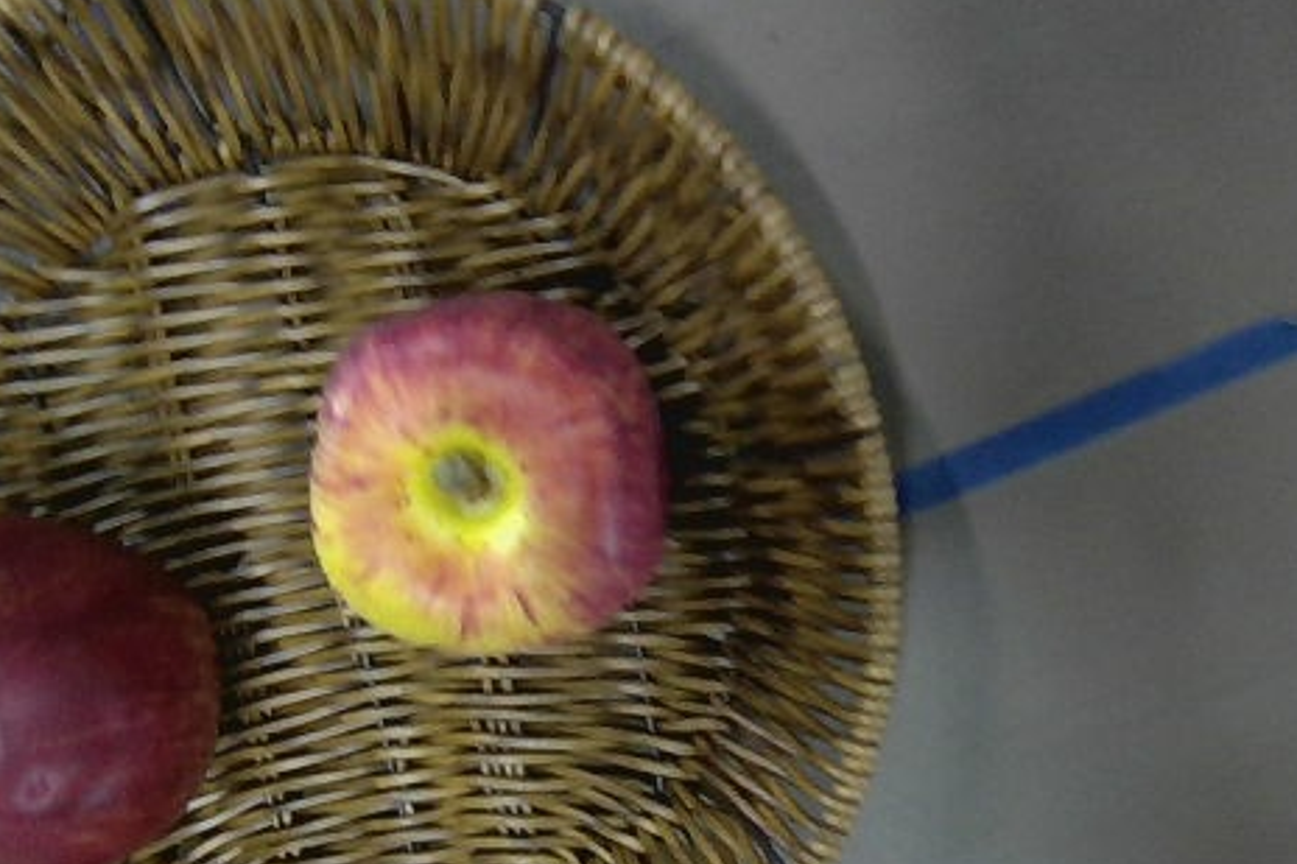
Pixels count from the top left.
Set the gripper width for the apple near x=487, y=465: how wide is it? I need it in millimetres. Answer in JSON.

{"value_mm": 64}

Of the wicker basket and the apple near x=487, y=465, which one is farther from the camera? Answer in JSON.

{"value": "wicker basket"}

